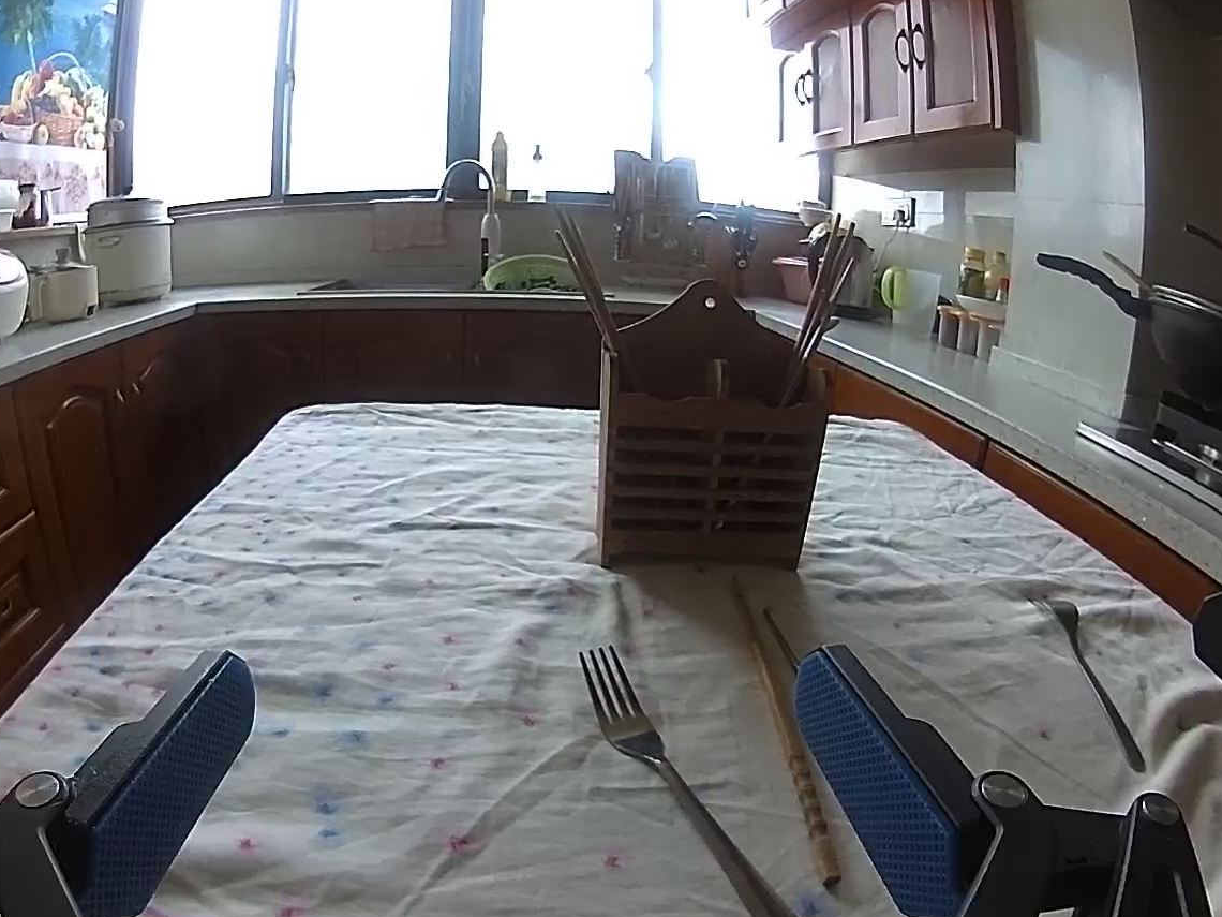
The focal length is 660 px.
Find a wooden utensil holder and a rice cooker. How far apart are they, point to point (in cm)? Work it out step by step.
Wooden utensil holder: pixel (696, 475), depth: about 40.9 cm
Rice cooker: pixel (130, 233), depth: about 149.6 cm
Gap in the image plane: about 131.8 cm
Depth gap = 149.6 - 40.9 = 108.7 cm
Distance = sqrt(gap in the image plane^2 + depth gap^2) = sqrt(131.8^2 + 108.7^2) = 170.8 cm
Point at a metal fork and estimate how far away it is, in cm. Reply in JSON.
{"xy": [624, 722], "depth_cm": 28.5}
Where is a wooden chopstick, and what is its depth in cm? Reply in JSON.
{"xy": [826, 862], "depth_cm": 19.6}
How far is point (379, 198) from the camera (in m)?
2.13
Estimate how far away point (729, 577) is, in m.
0.41
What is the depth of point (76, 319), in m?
1.28
